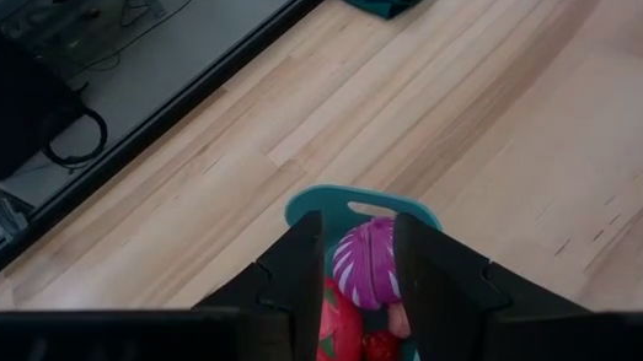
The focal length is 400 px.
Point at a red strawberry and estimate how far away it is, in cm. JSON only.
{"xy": [380, 343], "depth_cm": 22.2}
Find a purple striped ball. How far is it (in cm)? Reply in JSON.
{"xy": [363, 258], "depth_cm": 22.2}
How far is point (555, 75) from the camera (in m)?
0.315
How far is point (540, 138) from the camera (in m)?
0.290
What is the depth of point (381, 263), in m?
0.217
